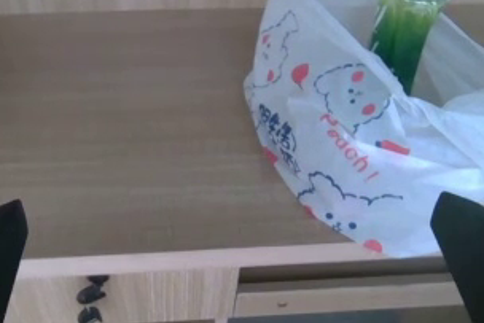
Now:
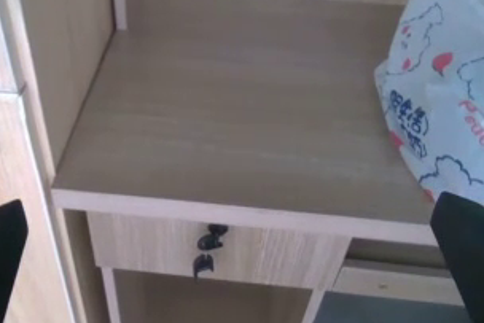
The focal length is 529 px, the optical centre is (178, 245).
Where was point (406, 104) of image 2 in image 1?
[274, 118]
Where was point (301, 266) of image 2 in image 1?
[195, 300]
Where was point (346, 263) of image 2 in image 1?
[241, 289]
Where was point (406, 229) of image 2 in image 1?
[293, 251]
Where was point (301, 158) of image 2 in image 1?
[175, 189]
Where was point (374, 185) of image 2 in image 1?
[253, 208]
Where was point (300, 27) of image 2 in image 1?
[163, 43]
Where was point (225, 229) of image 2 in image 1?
[105, 279]
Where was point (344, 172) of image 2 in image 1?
[221, 198]
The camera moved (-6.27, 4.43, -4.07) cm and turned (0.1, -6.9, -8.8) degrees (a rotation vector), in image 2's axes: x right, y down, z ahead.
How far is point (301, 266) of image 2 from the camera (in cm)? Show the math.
Same point in image 1: (195, 300)
Lens distortion: small
With the camera's turn undone = (195, 300) rotated by (-0.1, 6.9, 8.8) degrees = (250, 308)
Disparity in x = 250 − 301 = -51 px
Pixels from centre = 250 − 178 = 72 px
Depth = (focal length × move right − pixels from centre × move ahead) / disparity = (529 × (-6.27) − 72 × (-4.07)) / (-51) = (-3316.83 − (-293.04)) / (-51) = -3023.79 / (-51) = 59.3 cm
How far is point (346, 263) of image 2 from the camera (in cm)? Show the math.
Same point in image 1: (241, 289)
Lens distortion: small
With the camera's turn undone = (241, 289) rotated by (-0.1, 6.9, 8.8) degrees = (299, 305)
Disparity in x = 299 − 346 = -47 px
Pixels from centre = 299 − 178 = 121 px
Depth = (focal length × move right − pixels from centre × move ahead) / disparity = (529 × (-6.27) − 121 × (-4.07)) / (-47) = (-3316.83 − (-492.47)) / (-47) = -2824.36 / (-47) = 60.1 cm
